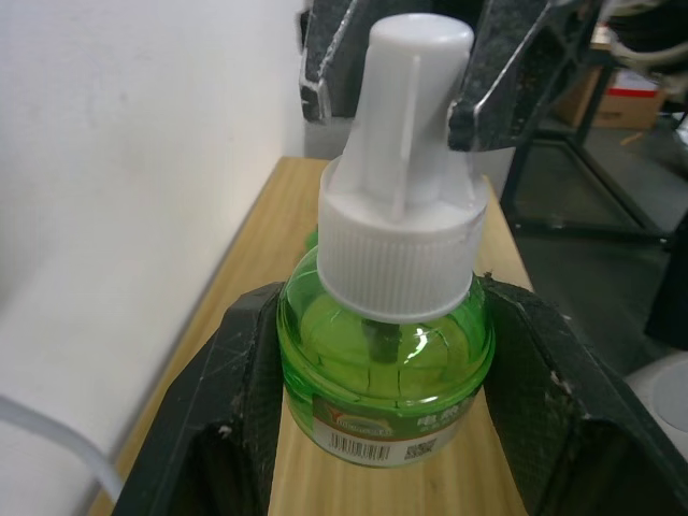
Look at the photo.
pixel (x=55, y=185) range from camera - 19.2 centimetres
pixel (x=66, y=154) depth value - 19.6 centimetres
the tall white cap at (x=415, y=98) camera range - 5.4 centimetres
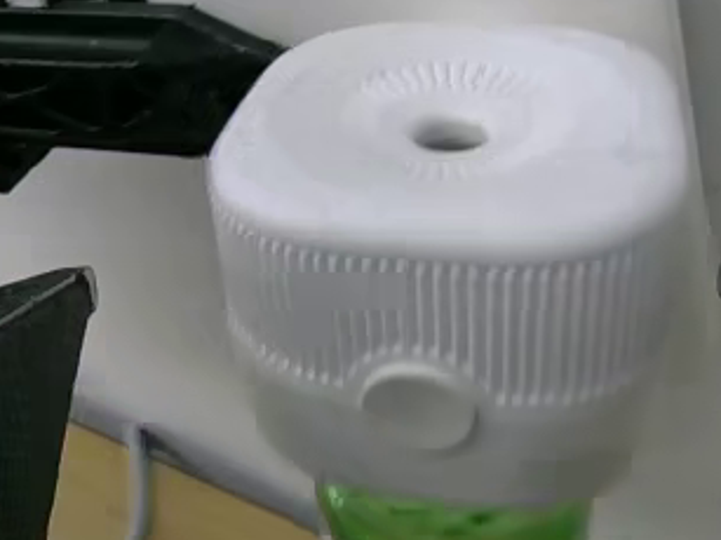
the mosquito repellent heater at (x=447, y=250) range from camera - 9.0 centimetres
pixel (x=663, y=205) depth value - 9.4 centimetres
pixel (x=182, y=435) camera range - 44.8 centimetres
